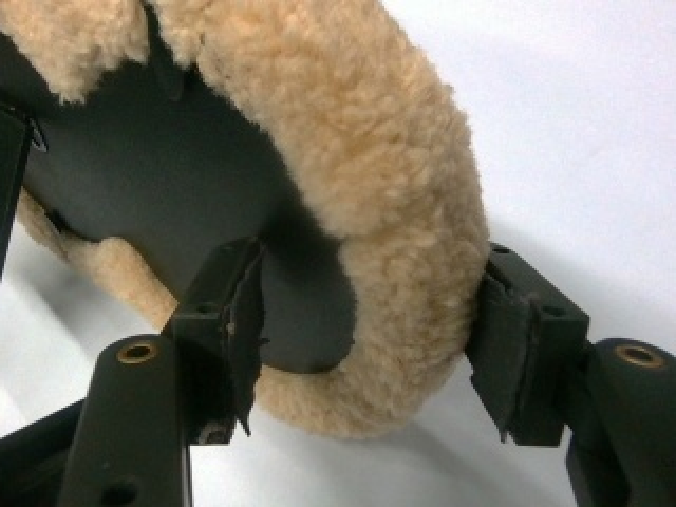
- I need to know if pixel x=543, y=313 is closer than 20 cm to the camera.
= yes
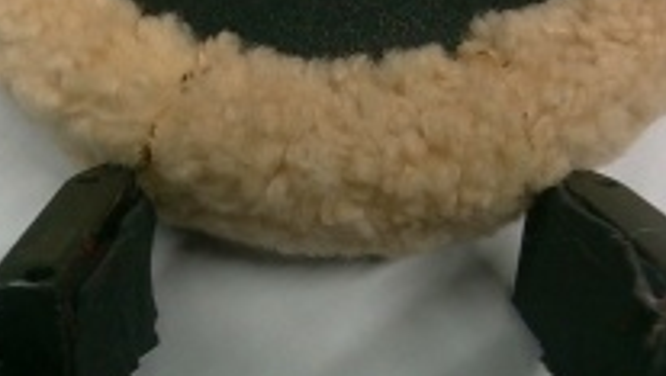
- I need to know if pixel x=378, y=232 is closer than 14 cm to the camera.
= yes
